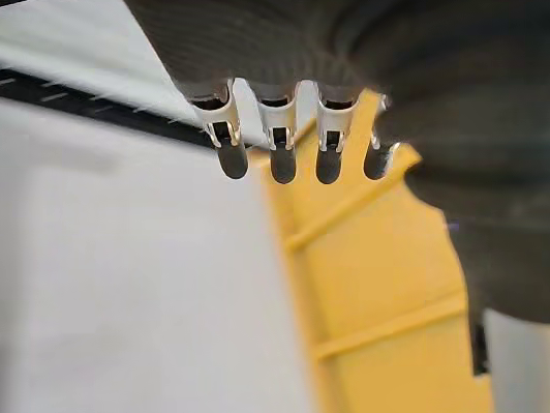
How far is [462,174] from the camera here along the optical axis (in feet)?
0.195

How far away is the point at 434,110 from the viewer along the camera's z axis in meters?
0.060

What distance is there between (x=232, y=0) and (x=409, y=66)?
0.138ft

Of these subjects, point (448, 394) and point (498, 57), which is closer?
point (498, 57)

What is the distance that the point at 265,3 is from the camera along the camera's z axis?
0.240 feet

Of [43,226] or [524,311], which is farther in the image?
[43,226]

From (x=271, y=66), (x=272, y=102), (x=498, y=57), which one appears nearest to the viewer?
(x=498, y=57)

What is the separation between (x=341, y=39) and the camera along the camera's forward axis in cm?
7.1

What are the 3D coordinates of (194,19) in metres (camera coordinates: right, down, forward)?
(-0.019, -0.044, 0.079)

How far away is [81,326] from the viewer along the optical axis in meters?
0.543

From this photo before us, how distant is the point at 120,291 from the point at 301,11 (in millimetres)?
641

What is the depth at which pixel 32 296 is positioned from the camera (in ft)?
1.741

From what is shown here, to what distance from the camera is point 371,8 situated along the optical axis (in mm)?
60

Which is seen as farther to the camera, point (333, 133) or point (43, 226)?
point (43, 226)

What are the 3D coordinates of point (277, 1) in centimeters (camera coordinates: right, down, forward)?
(0.1, -4.4, 7.2)

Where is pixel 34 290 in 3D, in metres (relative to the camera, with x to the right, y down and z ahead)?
(-0.388, 0.138, 0.537)

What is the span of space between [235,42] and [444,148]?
0.059m

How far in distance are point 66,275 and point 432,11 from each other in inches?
26.23

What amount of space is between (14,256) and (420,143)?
0.671 meters

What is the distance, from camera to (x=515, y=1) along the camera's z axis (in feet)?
0.147

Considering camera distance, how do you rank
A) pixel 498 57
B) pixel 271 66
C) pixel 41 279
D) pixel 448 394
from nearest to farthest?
pixel 498 57 → pixel 271 66 → pixel 448 394 → pixel 41 279

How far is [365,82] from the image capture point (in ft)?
0.244
